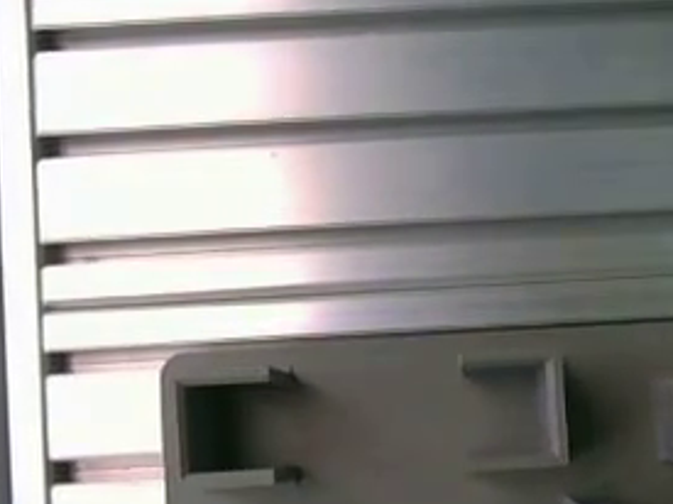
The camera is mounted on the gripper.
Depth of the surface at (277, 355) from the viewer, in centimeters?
About 35.6 centimeters
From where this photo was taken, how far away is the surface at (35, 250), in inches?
About 15.0 inches
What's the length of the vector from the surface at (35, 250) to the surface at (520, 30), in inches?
About 7.8 inches
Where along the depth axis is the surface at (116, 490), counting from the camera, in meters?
About 0.360 meters
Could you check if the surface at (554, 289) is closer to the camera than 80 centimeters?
Yes
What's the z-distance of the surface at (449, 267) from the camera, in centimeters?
About 35.8 centimeters
